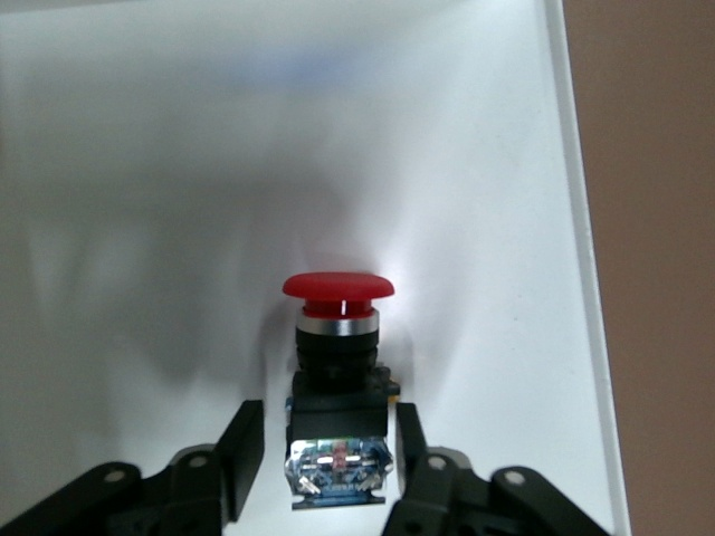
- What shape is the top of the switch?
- It is a wide, rounded mushroom shape.
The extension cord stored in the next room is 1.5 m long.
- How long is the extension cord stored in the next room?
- The extension cord is 1.5 m long.
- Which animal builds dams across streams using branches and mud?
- The beaver.
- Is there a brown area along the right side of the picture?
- Yes, there is.
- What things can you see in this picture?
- I can see a push-button switch, two black gripper fingers, a white surface and a brown area beside it.
